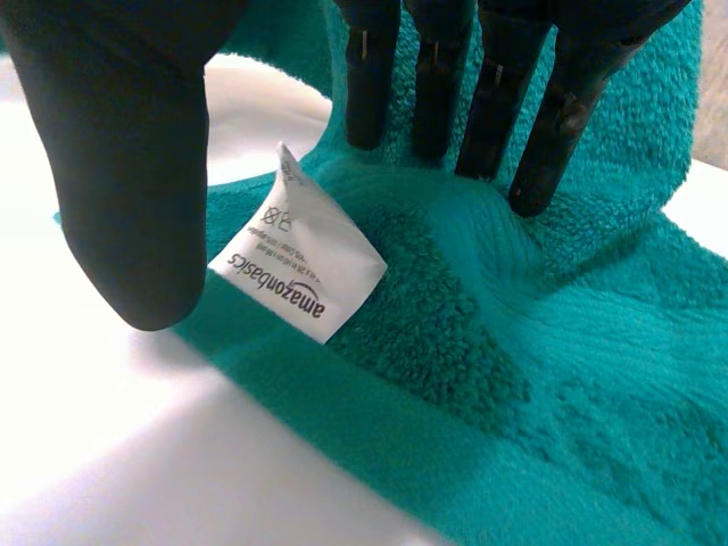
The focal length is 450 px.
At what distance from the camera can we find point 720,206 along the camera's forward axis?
0.408m

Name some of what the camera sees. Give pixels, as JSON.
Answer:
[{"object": "white label", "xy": [302, 266]}]
